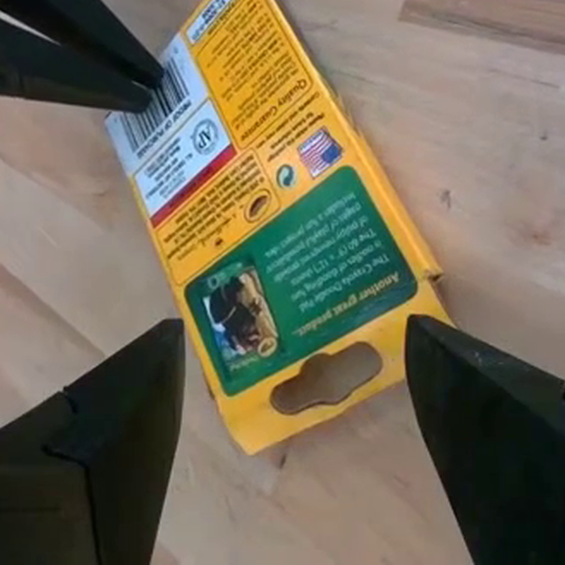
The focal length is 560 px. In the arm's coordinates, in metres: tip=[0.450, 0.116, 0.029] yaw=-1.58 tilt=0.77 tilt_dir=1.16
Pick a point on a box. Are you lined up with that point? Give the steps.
Box: pixel (299, 263)
Spot straight below the gripper: (364, 328)
Offset right in the picture ≈ -0.017 m
Offset up in the picture ≈ 0.014 m
Picture right, in the arm's axes = (cos(yaw), sin(yaw)) = (cos(-1.58), sin(-1.58)) = (-0.009, -1.000)
Picture up, in the arm's axes = (-sin(yaw), cos(yaw)) = (1.000, -0.009)
Move = offset right × picture right + offset up × picture up = -0.017 × (-0.009, -1.000) + 0.014 × (1.000, -0.009) = (0.014, 0.017) m
Target = tip + move = (0.450, 0.116) + (0.014, 0.017) = (0.464, 0.133) m
Length of the move = √(0.014² + 0.017²) = 0.022 m
Lined up (within 0.02 m)? 0.022 ≥ 0.02, so no
